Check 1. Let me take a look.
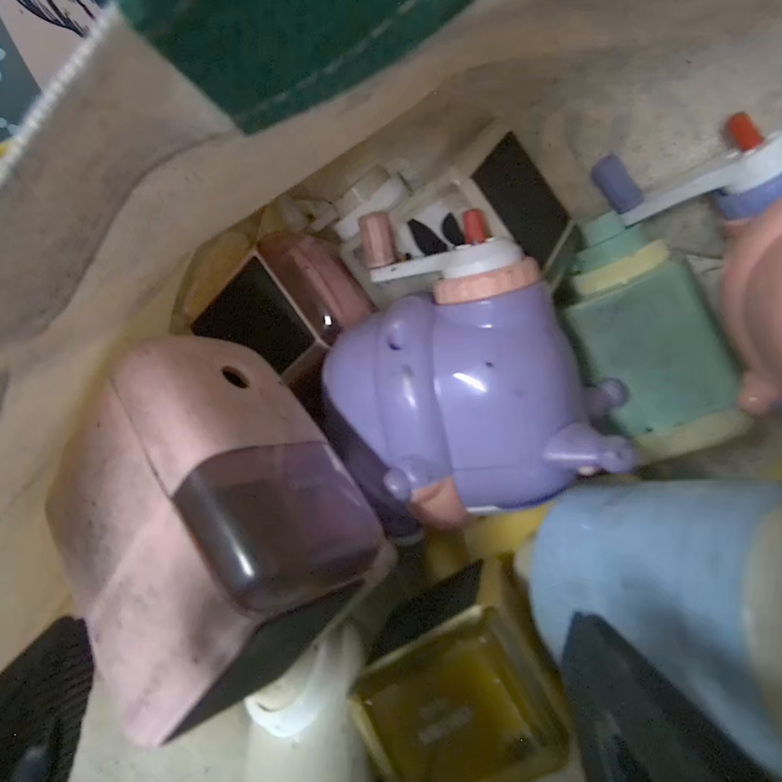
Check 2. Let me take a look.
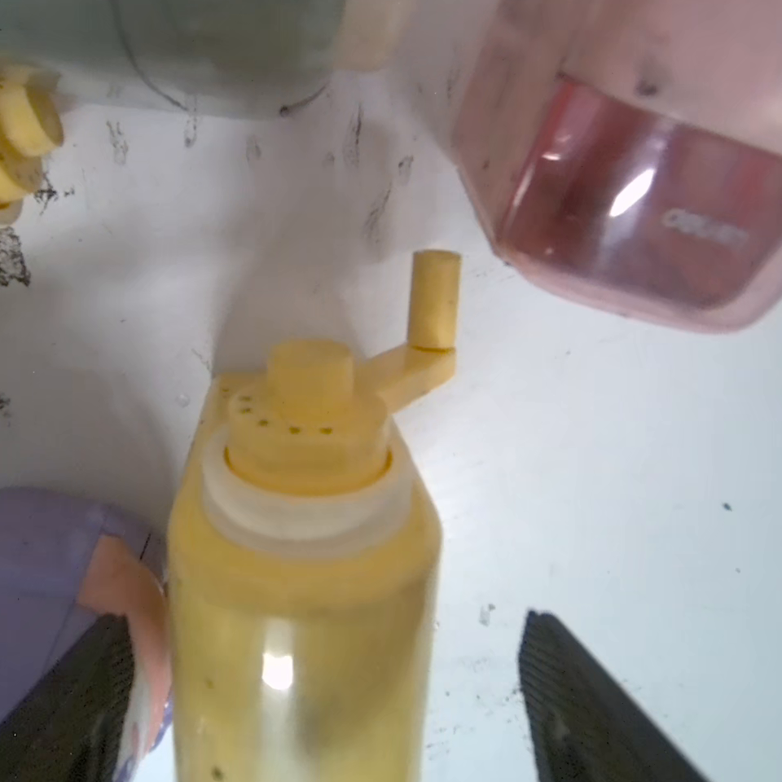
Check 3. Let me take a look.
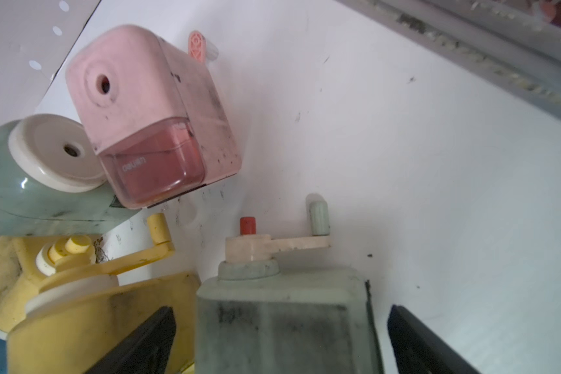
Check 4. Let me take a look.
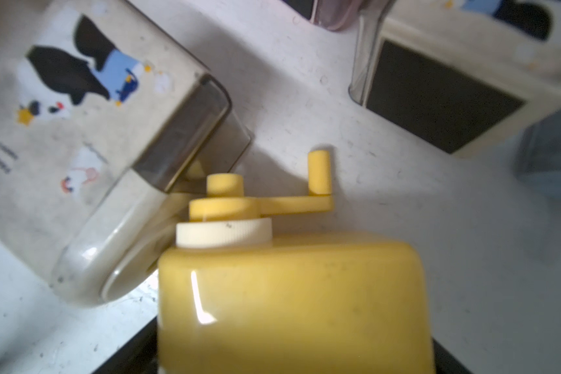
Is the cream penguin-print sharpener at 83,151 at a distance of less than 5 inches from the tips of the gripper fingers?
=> yes
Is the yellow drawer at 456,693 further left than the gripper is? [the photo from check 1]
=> no
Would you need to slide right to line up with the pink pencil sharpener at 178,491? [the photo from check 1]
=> no
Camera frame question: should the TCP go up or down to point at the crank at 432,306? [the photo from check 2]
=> up
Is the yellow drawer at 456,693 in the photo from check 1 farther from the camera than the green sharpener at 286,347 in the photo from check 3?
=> yes
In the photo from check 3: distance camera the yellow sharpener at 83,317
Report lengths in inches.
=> 3.7 inches
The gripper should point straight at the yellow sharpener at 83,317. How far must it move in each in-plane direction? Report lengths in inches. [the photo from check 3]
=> left: 3.4 inches, up: 0.0 inches
